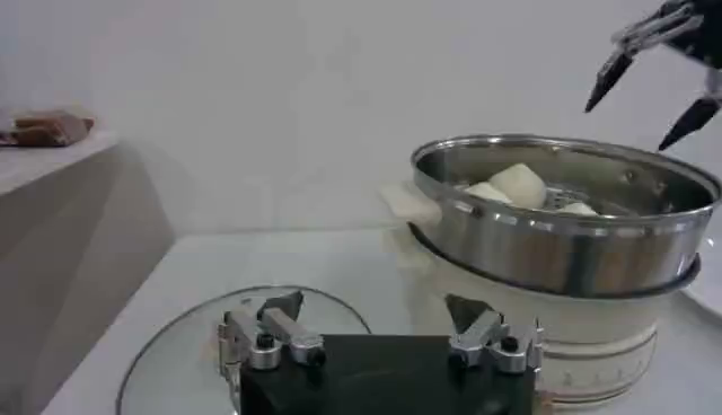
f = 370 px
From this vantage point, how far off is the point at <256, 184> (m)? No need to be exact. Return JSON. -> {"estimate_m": 0.71}
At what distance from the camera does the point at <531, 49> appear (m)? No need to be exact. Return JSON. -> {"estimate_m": 0.62}
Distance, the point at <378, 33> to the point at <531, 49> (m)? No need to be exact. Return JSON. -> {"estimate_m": 0.26}
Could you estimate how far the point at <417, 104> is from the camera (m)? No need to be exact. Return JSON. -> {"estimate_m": 0.66}
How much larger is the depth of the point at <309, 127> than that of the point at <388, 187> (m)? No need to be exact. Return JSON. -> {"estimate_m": 0.26}
